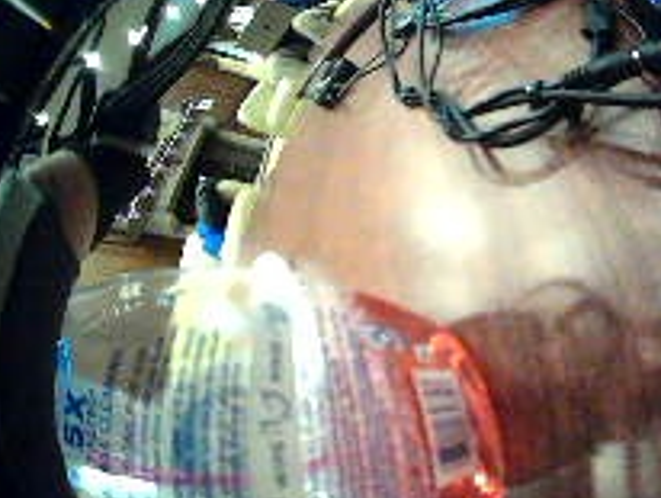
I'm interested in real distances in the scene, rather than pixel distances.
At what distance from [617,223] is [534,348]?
0.056m

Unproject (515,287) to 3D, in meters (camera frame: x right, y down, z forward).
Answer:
(0.070, 0.013, 0.083)

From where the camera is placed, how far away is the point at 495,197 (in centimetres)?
10.0

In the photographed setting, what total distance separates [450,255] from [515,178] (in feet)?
0.157

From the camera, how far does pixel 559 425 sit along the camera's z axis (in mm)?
50

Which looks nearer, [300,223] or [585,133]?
[585,133]

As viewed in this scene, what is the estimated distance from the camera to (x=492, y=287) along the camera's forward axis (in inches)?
3.62

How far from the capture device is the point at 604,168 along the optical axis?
0.187ft

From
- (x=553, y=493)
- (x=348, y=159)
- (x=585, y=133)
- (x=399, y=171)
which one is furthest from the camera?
(x=348, y=159)

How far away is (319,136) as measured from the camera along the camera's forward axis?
0.339 meters

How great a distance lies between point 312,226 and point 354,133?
10.1 centimetres

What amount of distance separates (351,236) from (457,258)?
98 mm

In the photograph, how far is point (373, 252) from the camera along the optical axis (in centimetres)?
17.0

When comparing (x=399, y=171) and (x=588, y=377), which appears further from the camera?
(x=399, y=171)

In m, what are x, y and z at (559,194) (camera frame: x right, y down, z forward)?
(0.086, -0.026, 0.073)

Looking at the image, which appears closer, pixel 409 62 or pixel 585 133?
pixel 585 133

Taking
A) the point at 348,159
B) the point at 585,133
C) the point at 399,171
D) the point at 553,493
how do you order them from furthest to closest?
the point at 348,159, the point at 399,171, the point at 585,133, the point at 553,493

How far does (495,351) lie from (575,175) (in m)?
0.079

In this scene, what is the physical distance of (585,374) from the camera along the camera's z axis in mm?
49

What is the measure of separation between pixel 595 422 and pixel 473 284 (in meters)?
0.076

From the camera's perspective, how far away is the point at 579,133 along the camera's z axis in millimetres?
67

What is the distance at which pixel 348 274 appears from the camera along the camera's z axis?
7.48 inches

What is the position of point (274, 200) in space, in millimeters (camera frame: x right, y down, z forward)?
(-97, -82, 443)
